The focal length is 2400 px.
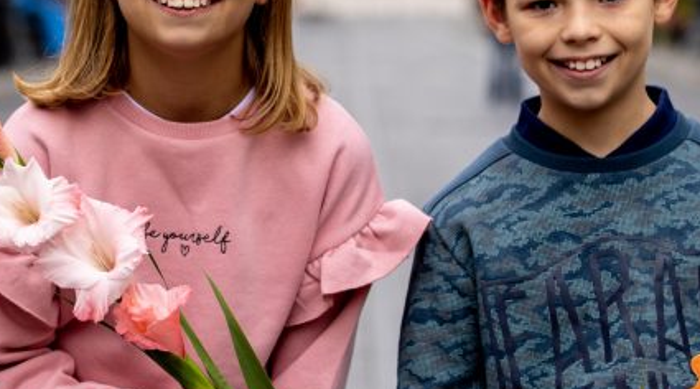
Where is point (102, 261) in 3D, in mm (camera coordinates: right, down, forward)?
(-254, 69, 2472)

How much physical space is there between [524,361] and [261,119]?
17.0 inches

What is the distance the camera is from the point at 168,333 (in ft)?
7.95

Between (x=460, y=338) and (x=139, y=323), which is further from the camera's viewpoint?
(x=460, y=338)

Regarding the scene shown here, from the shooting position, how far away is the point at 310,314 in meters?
2.89

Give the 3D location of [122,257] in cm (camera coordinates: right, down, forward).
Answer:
(-23, 6, 239)

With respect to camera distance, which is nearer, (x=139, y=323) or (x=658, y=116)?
(x=139, y=323)

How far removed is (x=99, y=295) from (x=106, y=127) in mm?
548

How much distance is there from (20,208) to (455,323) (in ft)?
1.97

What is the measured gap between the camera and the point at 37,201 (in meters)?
2.46

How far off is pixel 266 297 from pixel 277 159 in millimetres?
169

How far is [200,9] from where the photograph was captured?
2.80 m

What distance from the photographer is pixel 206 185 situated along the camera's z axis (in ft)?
9.48

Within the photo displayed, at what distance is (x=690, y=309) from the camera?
9.19 ft

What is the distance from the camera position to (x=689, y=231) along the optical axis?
9.20 ft

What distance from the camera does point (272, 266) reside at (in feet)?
9.38

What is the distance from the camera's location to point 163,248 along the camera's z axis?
2.88 meters

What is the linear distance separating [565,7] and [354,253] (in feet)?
1.25

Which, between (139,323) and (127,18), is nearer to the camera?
(139,323)

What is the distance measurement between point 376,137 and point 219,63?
20.0 metres

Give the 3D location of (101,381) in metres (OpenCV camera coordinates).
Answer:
(-0.29, 0.22, 2.85)
